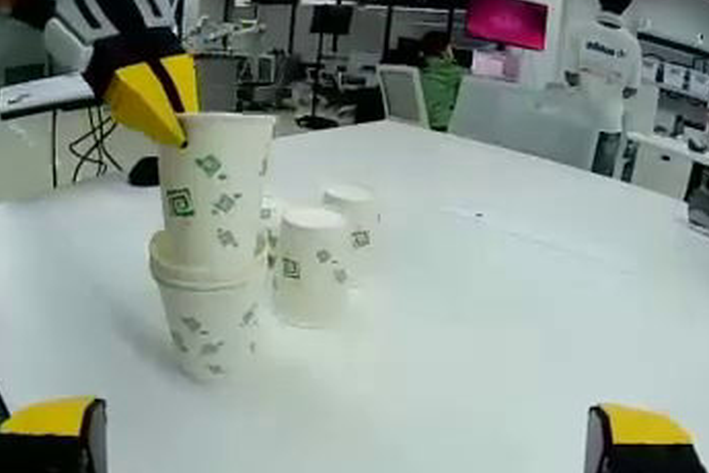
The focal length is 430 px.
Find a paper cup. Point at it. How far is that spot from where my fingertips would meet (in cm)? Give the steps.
Where the fingertips would meet: pixel (377, 378), depth ≈ 12.8 cm
Paper cup: pixel (210, 179), depth ≈ 21.3 cm
Forward = object depth - fingertip depth = 21.3 - 12.8 = 8.5 cm
Right of the fingertips ≈ -7.8 cm
Down from the fingertips ≈ -6.6 cm
Straight-line distance = √(forward² + right² + down²) = √(8.5² + (-7.8)² + (-6.6)²) = 13.3 cm
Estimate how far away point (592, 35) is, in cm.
194.5
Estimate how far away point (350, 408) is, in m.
0.26
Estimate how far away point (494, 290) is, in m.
0.42
